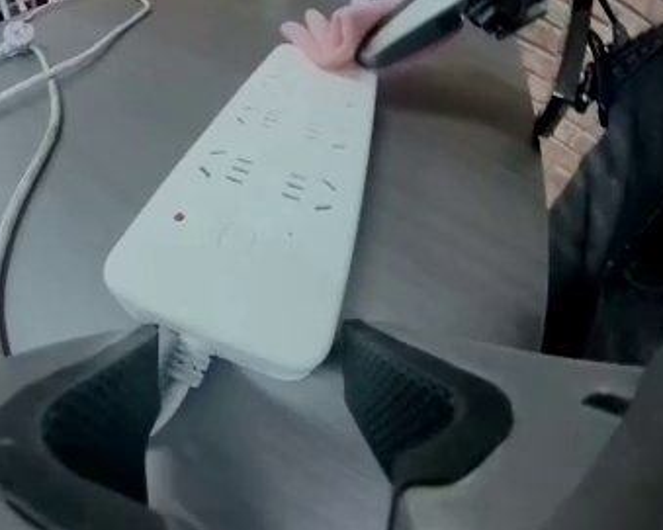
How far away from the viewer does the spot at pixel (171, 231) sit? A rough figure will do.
10 centimetres
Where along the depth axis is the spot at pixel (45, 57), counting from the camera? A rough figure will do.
17 centimetres
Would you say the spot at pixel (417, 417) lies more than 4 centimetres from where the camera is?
yes
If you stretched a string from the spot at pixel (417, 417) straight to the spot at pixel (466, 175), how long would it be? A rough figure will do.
18 centimetres
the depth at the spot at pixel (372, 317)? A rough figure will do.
14 centimetres
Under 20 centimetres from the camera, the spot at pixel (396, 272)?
yes
